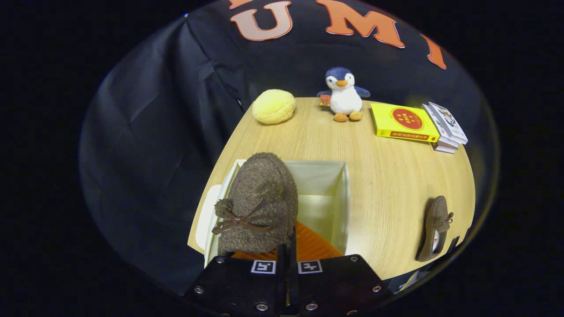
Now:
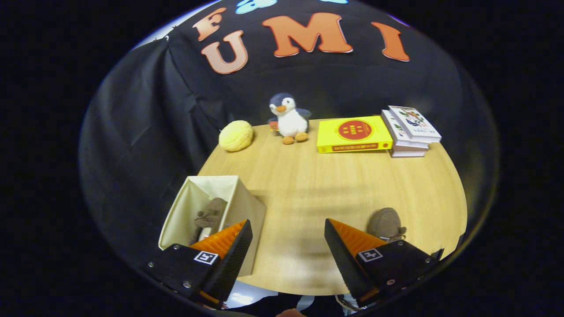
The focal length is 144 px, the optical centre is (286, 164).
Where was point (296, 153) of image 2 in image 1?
[352, 133]
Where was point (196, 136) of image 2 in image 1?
[211, 107]
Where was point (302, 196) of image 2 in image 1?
[371, 181]
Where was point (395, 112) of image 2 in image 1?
[435, 109]
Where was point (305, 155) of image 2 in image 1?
[362, 136]
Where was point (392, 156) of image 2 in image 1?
[435, 149]
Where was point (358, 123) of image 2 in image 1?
[408, 113]
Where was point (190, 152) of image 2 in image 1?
[202, 125]
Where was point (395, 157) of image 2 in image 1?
[436, 150]
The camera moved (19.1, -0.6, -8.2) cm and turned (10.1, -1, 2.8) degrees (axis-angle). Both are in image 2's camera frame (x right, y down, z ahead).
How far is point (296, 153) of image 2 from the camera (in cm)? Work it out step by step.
In image 1: (352, 133)
Lens distortion: too large to triangulate
Estimated depth ~ 53.7 cm
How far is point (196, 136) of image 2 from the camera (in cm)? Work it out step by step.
In image 1: (211, 107)
Lens distortion: too large to triangulate
Estimated depth ~ 93.0 cm
